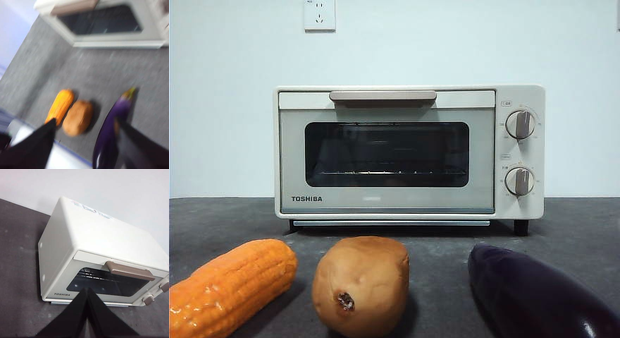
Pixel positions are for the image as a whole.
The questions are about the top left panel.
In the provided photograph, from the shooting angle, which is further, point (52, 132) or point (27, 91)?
point (27, 91)

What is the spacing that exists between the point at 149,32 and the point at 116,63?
12.3 centimetres

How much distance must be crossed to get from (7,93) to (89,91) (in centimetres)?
45.3

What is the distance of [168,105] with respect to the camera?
1.037 ft

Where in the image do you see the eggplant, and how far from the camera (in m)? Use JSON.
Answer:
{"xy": [119, 107], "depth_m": 0.341}

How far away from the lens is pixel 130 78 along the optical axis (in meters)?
0.39

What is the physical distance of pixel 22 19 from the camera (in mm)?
1524

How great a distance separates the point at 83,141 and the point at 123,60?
0.23 m

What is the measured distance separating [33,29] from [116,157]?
0.78m

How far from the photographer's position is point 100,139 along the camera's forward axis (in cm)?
32.0

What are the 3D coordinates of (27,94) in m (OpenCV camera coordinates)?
(-0.220, 0.041, 0.621)

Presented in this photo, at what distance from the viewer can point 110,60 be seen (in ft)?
1.49

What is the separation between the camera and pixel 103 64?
0.46 meters

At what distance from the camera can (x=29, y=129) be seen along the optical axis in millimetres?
528

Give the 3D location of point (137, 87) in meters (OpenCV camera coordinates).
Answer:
(0.123, 0.007, 0.371)

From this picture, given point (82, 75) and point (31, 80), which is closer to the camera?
point (82, 75)

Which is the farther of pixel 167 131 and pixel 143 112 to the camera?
pixel 143 112

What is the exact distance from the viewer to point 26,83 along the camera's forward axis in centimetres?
66.2
